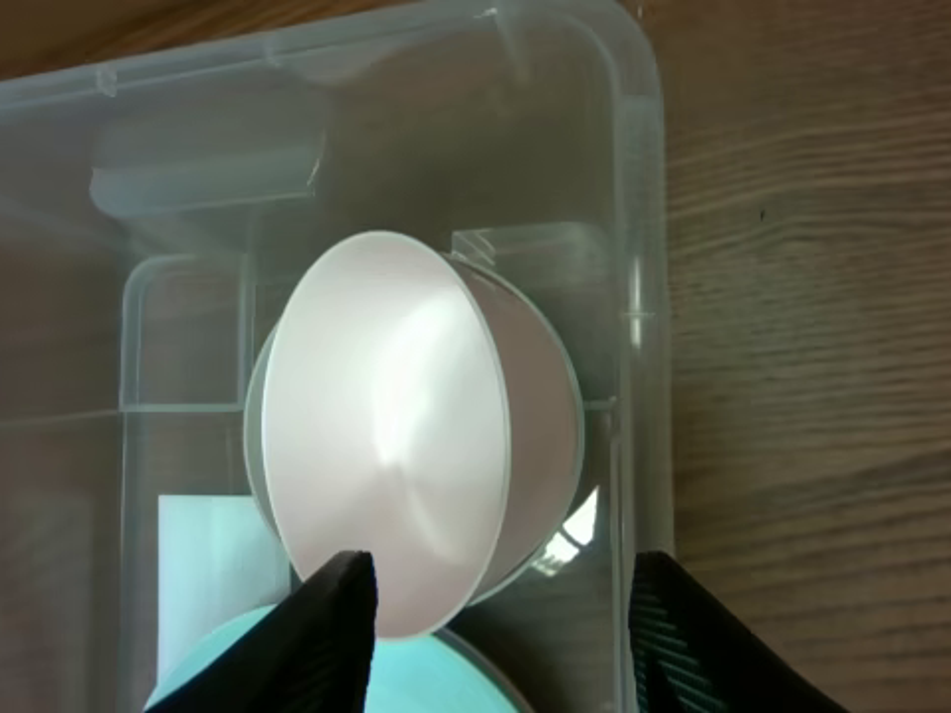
Estimate depth: the container at pixel (x=111, y=201). A rough figure will do.
21 cm
How should I move, left or right, to get my gripper in line with the container at pixel (x=111, y=201)?
left
Along the gripper frame's vertical axis, how far is the container at pixel (x=111, y=201) from where the gripper points? A rough figure will do.
up: 3 cm
